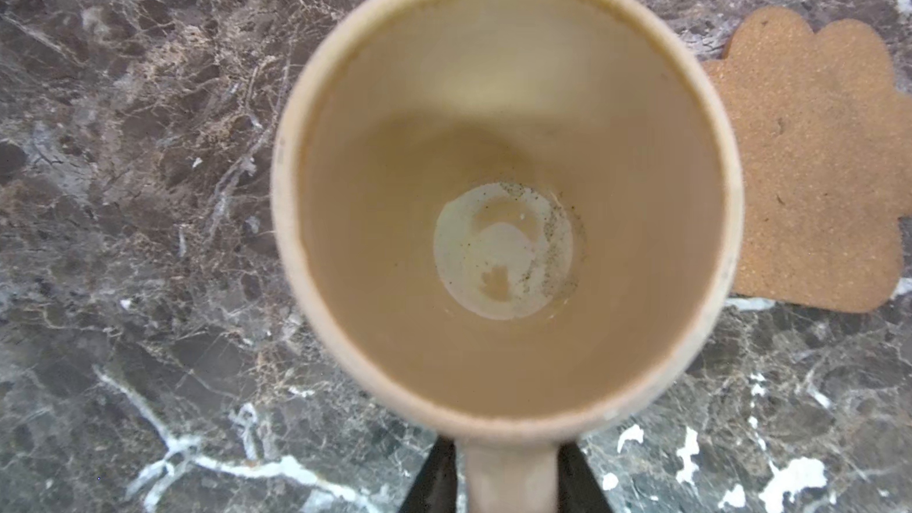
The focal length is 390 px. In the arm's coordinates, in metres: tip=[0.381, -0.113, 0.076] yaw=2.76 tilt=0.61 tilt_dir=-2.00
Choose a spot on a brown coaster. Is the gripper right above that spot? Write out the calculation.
Brown coaster: pixel (836, 138)
Where the gripper would land: (498, 460)
Error right in the picture ≈ 0.148 m
Error up in the picture ≈ 0.097 m
Picture right, in the arm's axes = (cos(yaw), sin(yaw)) = (cos(2.76), sin(2.76)) = (-0.928, 0.372)
Picture up, in the arm's axes = (-sin(yaw), cos(yaw)) = (-0.372, -0.928)
Move = error right * picture right + error up * picture up = 0.148 * (-0.928, 0.372) + 0.097 * (-0.372, -0.928) = (-0.173, -0.035) m
New position = tip + move = (0.381, -0.113) + (-0.173, -0.035) = (0.208, -0.148) m
Length of the move = sqrt((-0.173)^2 + (-0.035)^2) = 0.177 m
Lined up (within 0.02 m)? 0.177 >= 0.02, so no
